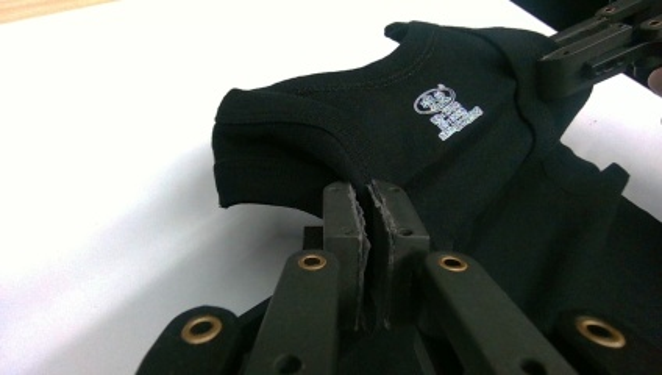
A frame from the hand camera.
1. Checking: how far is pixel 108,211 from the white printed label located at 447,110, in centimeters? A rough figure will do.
~17 cm
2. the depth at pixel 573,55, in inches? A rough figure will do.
~6 in
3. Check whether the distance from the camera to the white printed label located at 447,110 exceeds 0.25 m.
nope
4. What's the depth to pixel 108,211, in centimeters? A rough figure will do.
~17 cm
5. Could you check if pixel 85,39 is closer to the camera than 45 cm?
yep
